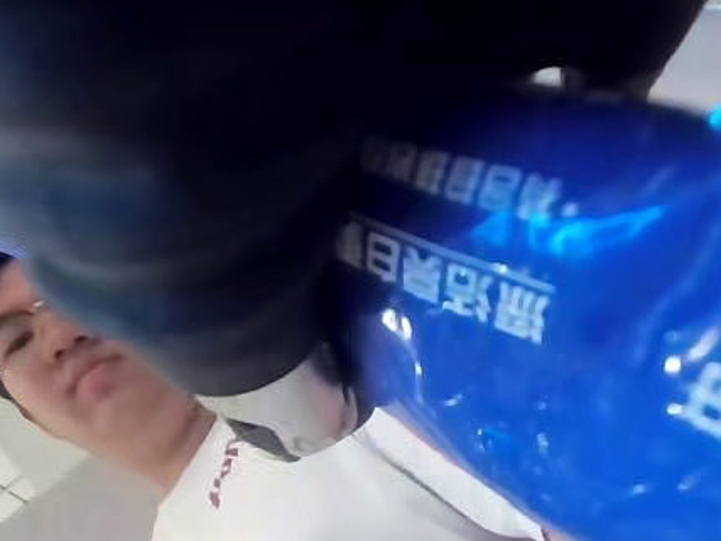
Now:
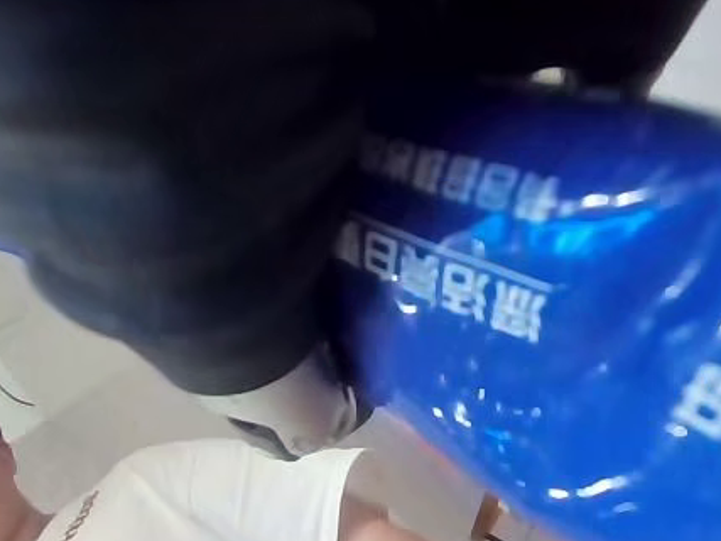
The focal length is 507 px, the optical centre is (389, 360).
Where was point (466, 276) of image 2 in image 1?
moved
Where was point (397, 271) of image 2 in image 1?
moved
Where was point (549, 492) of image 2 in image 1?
moved
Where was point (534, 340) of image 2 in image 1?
moved
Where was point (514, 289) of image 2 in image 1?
moved
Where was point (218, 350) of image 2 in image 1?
on the gripper
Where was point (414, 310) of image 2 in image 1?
moved
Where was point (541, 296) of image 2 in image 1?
moved
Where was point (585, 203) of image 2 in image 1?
moved
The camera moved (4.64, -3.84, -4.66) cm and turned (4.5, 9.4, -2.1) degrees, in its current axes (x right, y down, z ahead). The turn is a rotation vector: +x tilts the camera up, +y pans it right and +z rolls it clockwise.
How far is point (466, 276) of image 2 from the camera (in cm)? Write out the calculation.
Match in image 1: it moved, so can't triangulate
Estimated depth ≈ 6.5 cm
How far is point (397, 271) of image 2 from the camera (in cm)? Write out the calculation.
Match in image 1: it moved, so can't triangulate
Estimated depth ≈ 7.0 cm
